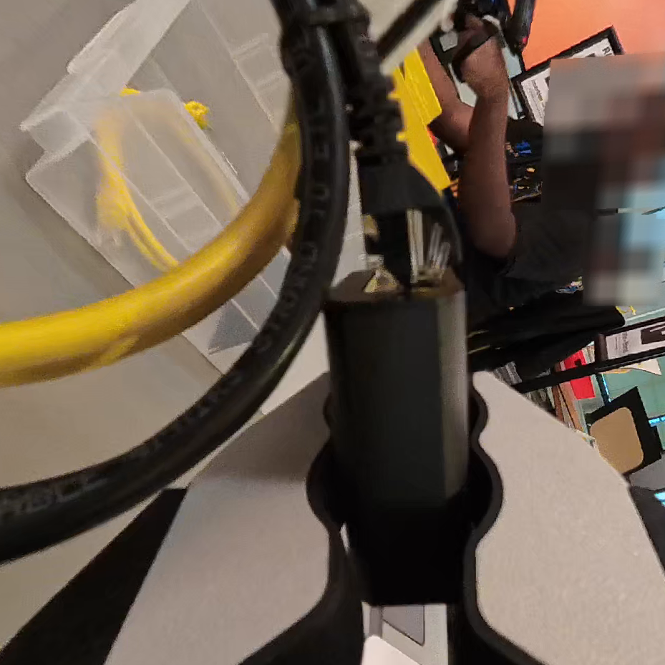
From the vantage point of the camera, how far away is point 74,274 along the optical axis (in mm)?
329

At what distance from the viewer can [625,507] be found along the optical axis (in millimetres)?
80

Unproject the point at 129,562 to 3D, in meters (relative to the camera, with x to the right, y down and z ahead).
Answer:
(-0.027, 0.032, 0.079)

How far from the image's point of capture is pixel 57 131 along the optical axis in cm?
29.8

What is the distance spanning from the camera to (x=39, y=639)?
0.068m

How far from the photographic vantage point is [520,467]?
0.299 ft

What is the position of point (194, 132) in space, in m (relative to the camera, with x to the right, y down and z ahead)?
(-0.056, -0.082, 0.283)

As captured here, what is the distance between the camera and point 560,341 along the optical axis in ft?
5.067

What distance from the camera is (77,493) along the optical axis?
64 mm

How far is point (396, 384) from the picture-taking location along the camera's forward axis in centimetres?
8.2

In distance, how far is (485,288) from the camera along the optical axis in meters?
1.404

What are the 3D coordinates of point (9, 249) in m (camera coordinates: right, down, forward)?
(-0.145, -0.032, 0.301)
